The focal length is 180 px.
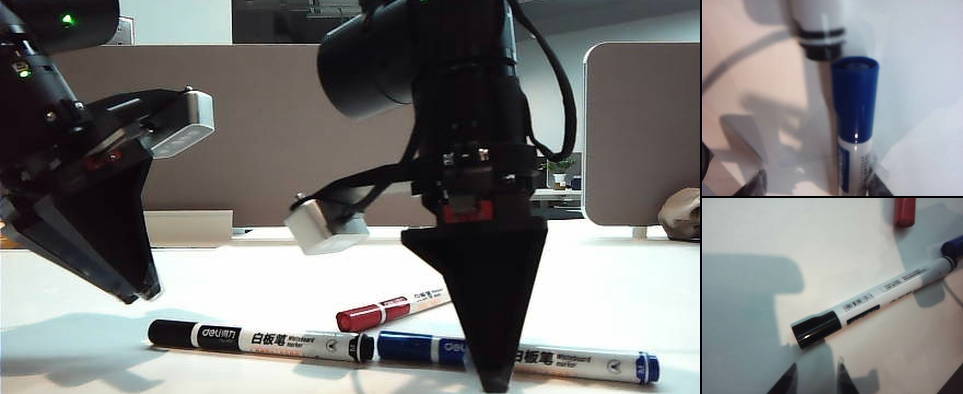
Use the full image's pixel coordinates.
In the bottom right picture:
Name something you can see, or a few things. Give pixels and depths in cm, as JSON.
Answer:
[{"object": "black marker", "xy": [869, 306], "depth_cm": 13.3}, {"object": "red cap", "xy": [905, 211], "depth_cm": 14.3}]

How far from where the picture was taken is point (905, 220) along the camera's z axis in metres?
0.147

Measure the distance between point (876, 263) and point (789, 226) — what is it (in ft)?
0.236

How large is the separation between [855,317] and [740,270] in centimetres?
8.3

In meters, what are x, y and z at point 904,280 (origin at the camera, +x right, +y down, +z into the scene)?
(0.054, -0.012, 0.146)

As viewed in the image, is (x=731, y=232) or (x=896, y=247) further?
(x=896, y=247)

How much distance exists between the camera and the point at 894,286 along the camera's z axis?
0.468 ft

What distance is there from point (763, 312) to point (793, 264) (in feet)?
0.128

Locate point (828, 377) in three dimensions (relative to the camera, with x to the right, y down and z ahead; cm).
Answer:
(-0.6, 6.0, 13.6)

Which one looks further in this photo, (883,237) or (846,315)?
(883,237)

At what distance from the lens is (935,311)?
16.3 cm

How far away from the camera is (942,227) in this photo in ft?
0.551

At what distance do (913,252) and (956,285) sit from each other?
0.054 m

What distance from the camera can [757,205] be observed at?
0.127 m

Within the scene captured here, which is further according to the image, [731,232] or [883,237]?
[883,237]

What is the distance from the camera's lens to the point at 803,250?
0.440ft

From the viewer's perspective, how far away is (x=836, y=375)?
0.452 ft

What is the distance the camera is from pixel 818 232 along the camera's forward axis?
137 millimetres
